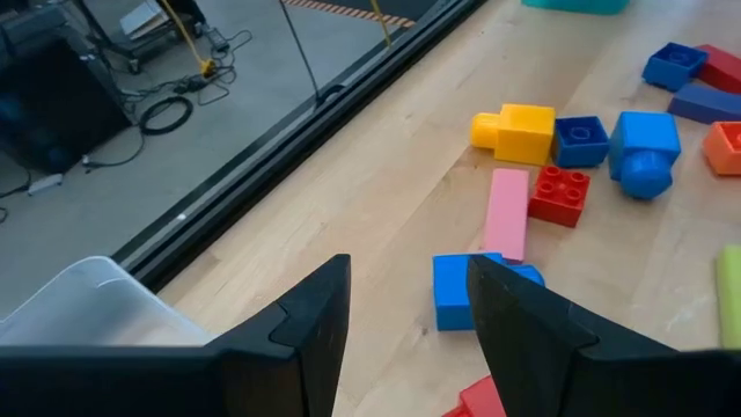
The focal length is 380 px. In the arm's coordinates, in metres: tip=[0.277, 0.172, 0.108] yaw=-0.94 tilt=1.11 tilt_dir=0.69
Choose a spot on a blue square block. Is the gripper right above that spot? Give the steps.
Blue square block: at (580, 148)
Spot straight below the gripper: (422, 400)
Gap right in the image ≈ 0.125 m
Gap up in the image ≈ 0.149 m
Image right, in the arm's axes = (cos(yaw), sin(yaw)) = (cos(-0.94), sin(-0.94)) = (0.590, -0.808)
Image up, in the arm's axes = (-sin(yaw), cos(yaw)) = (0.808, 0.590)
Move = gap right · image right + gap up · image up = 0.125 · (0.590, -0.808) + 0.149 · (0.808, 0.590) = (0.194, -0.013) m
Target = tip + move = (0.277, 0.172) + (0.194, -0.013) = (0.471, 0.159) m
Distance to move = √(0.194² + (-0.013)²) = 0.194 m
Lined up (within 0.02 m)? 0.194 ≥ 0.02, so no
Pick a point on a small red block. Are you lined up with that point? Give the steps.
Small red block: at (562, 185)
Spot straight below the gripper: (422, 400)
Gap right in the image ≈ 0.103 m
Gap up in the image ≈ 0.119 m
Image right, in the arm's axes = (cos(yaw), sin(yaw)) = (cos(-0.94), sin(-0.94)) = (0.590, -0.808)
Image up, in the arm's axes = (-sin(yaw), cos(yaw)) = (0.808, 0.590)
Move = gap right · image right + gap up · image up = 0.103 · (0.590, -0.808) + 0.119 · (0.808, 0.590) = (0.157, -0.013) m
Target = tip + move = (0.277, 0.172) + (0.157, -0.013) = (0.434, 0.159) m
Distance to move = √(0.157² + (-0.013)²) = 0.158 m
Lined up (within 0.02 m)? 0.158 ≥ 0.02, so no
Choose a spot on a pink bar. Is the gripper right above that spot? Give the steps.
Pink bar: at (507, 195)
Spot straight below the gripper: (422, 400)
Gap right in the image ≈ 0.068 m
Gap up in the image ≈ 0.119 m
Image right, in the arm's axes = (cos(yaw), sin(yaw)) = (cos(-0.94), sin(-0.94)) = (0.590, -0.808)
Image up, in the arm's axes = (-sin(yaw), cos(yaw)) = (0.808, 0.590)
Move = gap right · image right + gap up · image up = 0.068 · (0.590, -0.808) + 0.119 · (0.808, 0.590) = (0.136, 0.015) m
Target = tip + move = (0.277, 0.172) + (0.136, 0.015) = (0.413, 0.187) m
Distance to move = √(0.136² + 0.015²) = 0.137 m
Lined up (within 0.02 m)? 0.137 ≥ 0.02, so no
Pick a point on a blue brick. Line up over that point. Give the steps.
Blue brick: at (703, 104)
Spot straight below the gripper: (422, 400)
Gap right in the image ≈ 0.226 m
Gap up in the image ≈ 0.186 m
Image right, in the arm's axes = (cos(yaw), sin(yaw)) = (cos(-0.94), sin(-0.94)) = (0.590, -0.808)
Image up, in the arm's axes = (-sin(yaw), cos(yaw)) = (0.808, 0.590)
Move = gap right · image right + gap up · image up = 0.226 · (0.590, -0.808) + 0.186 · (0.808, 0.590) = (0.284, -0.073) m
Target = tip + move = (0.277, 0.172) + (0.284, -0.073) = (0.561, 0.099) m
Distance to move = √(0.284² + (-0.073)²) = 0.293 m
Already lined up (within 0.02 m)? 0.293 ≥ 0.02, so no
